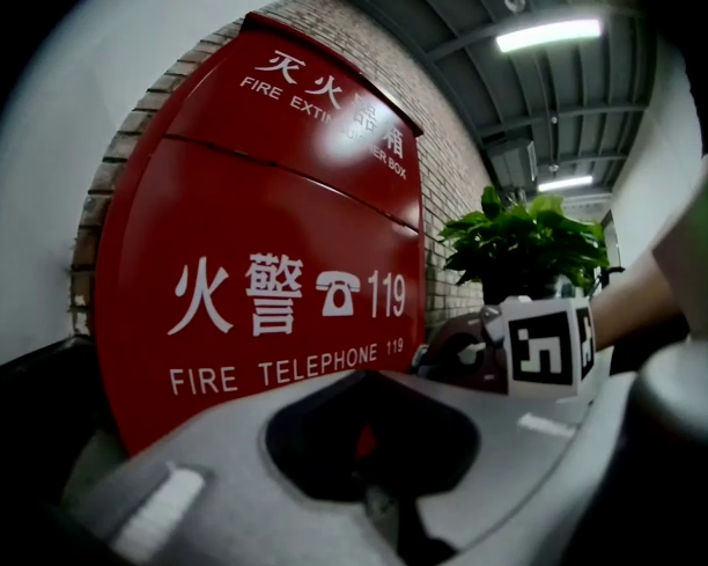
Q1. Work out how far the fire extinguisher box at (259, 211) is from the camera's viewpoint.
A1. 113 millimetres

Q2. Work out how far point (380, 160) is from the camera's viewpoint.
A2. 196 millimetres

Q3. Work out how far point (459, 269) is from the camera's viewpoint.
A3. 612 millimetres

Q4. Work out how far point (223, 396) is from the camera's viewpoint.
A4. 91 millimetres

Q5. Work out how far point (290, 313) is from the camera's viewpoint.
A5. 128 millimetres

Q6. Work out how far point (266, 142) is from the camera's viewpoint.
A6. 111 millimetres

